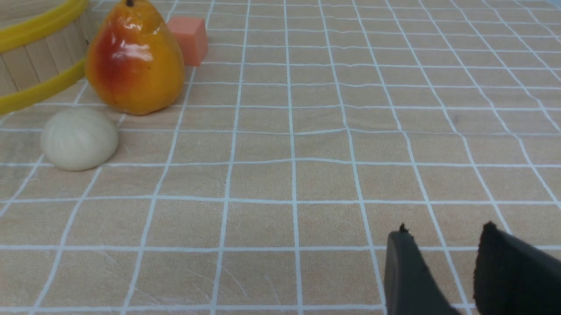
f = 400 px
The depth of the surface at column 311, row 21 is 49.7 cm.
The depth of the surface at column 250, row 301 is 22.1 cm.
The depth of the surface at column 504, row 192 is 28.7 cm.
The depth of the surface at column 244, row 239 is 25.1 cm.
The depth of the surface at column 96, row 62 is 30.7 cm.
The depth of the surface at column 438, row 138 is 33.1 cm.
